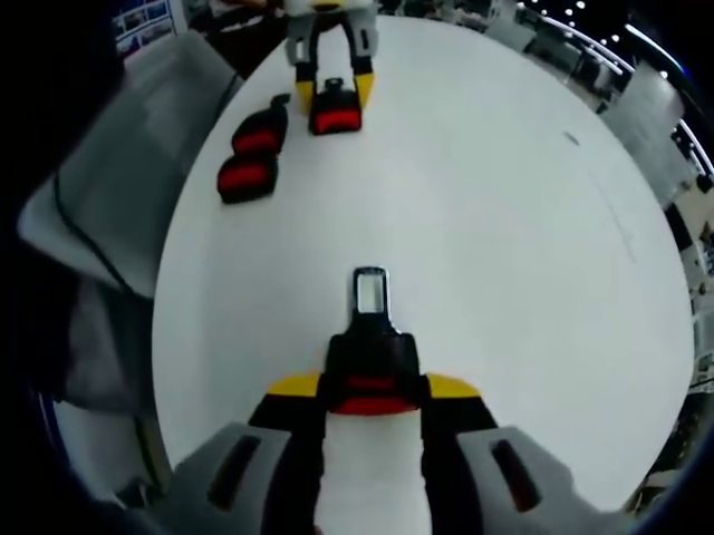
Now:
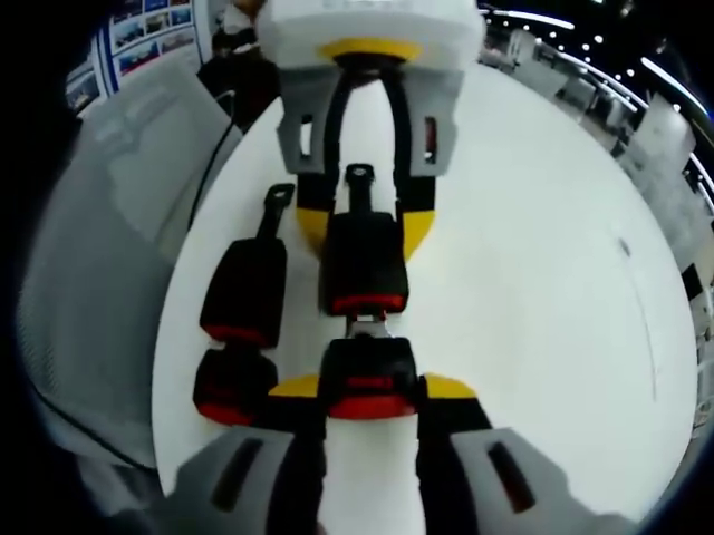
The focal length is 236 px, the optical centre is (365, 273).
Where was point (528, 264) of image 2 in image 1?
[458, 119]
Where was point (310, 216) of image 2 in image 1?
[303, 86]
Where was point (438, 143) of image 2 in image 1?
[369, 40]
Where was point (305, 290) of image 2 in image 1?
[299, 132]
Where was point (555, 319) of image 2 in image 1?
[485, 147]
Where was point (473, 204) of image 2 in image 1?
[415, 93]
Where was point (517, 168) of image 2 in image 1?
[458, 80]
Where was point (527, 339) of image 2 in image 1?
[459, 150]
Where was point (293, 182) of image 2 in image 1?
[288, 93]
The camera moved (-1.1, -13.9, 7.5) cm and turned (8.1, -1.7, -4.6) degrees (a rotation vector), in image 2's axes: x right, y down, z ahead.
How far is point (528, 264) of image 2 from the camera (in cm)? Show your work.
Same point in image 1: (458, 119)
Lens distortion: too large to triangulate
Depth: about 17.8 cm
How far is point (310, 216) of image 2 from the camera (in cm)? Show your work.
Same point in image 1: (303, 86)
Lens distortion: too large to triangulate
Depth: about 13.9 cm
